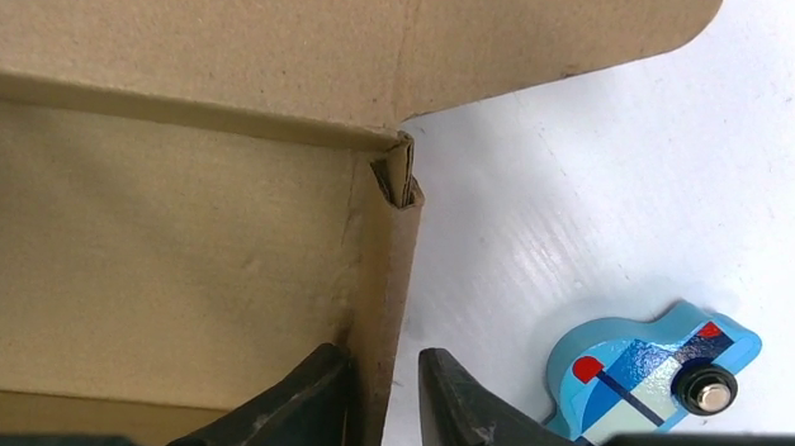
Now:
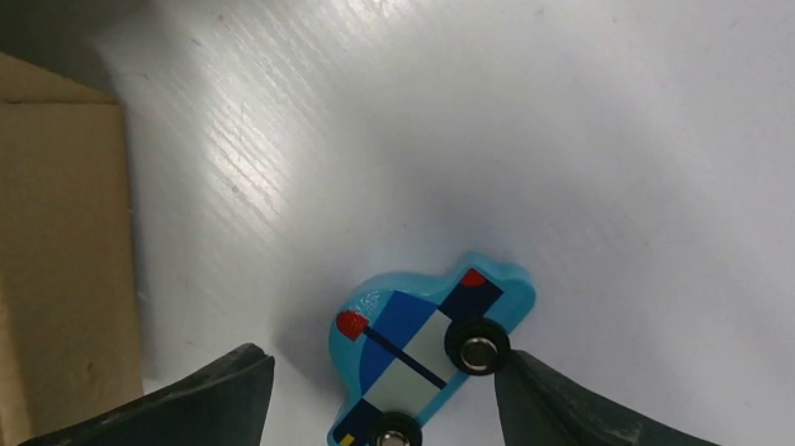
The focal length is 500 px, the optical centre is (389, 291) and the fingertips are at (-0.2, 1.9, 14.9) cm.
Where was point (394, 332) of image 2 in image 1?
[625, 376]
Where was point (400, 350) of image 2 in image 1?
[627, 392]
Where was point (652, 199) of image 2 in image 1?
out of view
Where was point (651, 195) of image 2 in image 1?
out of view
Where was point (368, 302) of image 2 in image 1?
[604, 349]
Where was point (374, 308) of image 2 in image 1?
[611, 355]
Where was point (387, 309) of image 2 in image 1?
[623, 356]
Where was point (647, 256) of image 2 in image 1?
out of view
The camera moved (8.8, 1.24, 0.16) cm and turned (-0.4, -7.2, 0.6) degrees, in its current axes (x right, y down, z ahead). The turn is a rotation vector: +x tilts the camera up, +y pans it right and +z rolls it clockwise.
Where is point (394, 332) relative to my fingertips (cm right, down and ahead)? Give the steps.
Match in image 1: (625, 376)
Lens distortion: small
Without the rotation = (625, 376) rotated by (0.4, 7.2, -0.6) degrees = (708, 375)
Parallax in x = 708 - 394 = 314 px
Pixels from centre = 708 - 389 = 319 px
Depth = (focal length * move right - pixels from centre * move ahead) / parallax = (500 * 8.8 - 319 * 0.16) / 314 = (4400 - 51.04) / 314 = 4348.96 / 314 = 13.9 cm
Right of the camera = (x - centre x) * depth / focal length = (394 - 389) * 13.9 / 500 = 0.1 cm
Down from the camera = (y - centre y) * depth / focal length = (332 - 291) * 13.9 / 500 = 1.1 cm
Offset = (right, down, depth) - fingertips = (0.1, 1.1, 13.9) - (-0.2, 1.9, 14.9) = (0.3, -0.8, -1.0) cm
If I closed now, would that point be between the fingertips? maybe
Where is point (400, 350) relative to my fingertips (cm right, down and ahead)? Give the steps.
Match in image 1: (627, 392)
Lens distortion: small
Without the rotation = (627, 392) rotated by (0.4, 7.2, -0.6) degrees = (710, 393)
Parallax in x = 710 - 400 = 310 px
Pixels from centre = 710 - 389 = 321 px
Depth = (focal length * move right - pixels from centre * move ahead) / parallax = (500 * 8.8 - 321 * 0.16) / 310 = (4400 - 51.36) / 310 = 4348.64 / 310 = 14.0 cm
Right of the camera = (x - centre x) * depth / focal length = (400 - 389) * 14.0 / 500 = 0.3 cm
Down from the camera = (y - centre y) * depth / focal length = (350 - 291) * 14.0 / 500 = 1.7 cm
Offset = (right, down, depth) - fingertips = (0.3, 1.7, 14.0) - (-0.2, 1.9, 14.9) = (0.5, -0.2, -0.9) cm
If I closed now, would that point be between the fingertips? yes
